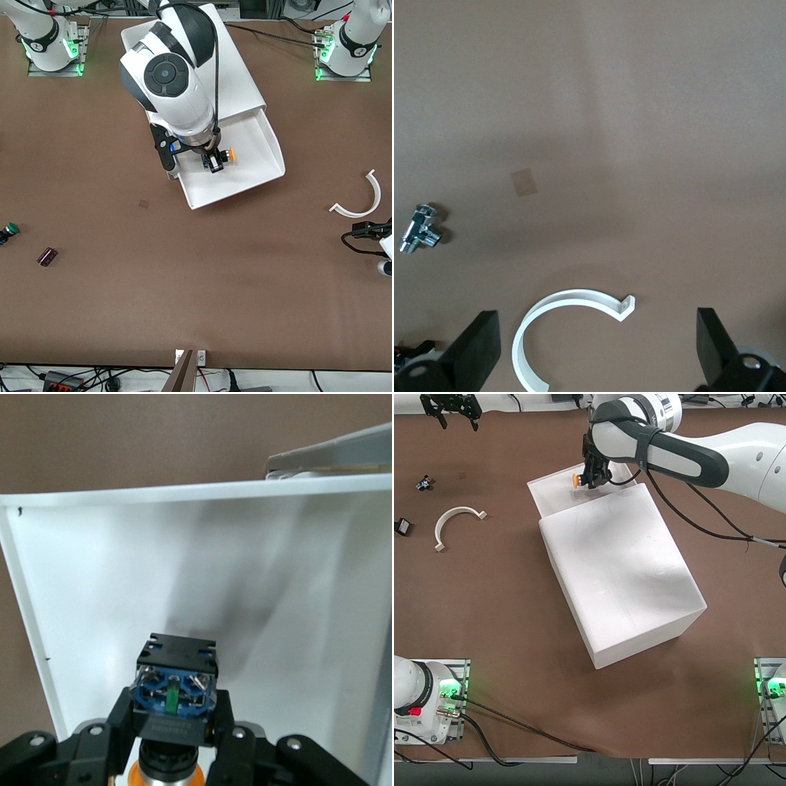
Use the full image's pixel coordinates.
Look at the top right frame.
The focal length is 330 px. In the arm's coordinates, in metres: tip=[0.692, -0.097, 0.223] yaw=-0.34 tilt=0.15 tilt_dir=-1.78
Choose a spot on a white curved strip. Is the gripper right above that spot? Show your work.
White curved strip: pixel (568, 298)
Spot straight below the gripper: (608, 196)
Offset right in the picture ≈ -0.051 m
Offset up in the picture ≈ -0.124 m
Picture right, in the arm's axes = (cos(yaw), sin(yaw)) = (cos(-0.34), sin(-0.34)) = (0.943, -0.333)
Picture up, in the arm's axes = (-sin(yaw), cos(yaw)) = (0.333, 0.943)
Move = offset right × picture right + offset up × picture up = -0.051 × (0.943, -0.333) + (-0.124) × (0.333, 0.943) = (-0.089, -0.100) m
Goal = tip + move = (0.692, -0.097) + (-0.089, -0.100) = (0.603, -0.197) m
Length of the move = √((-0.089)² + (-0.100)²) = 0.134 m
Lined up (within 0.02 m)? 0.134 ≥ 0.02, so no
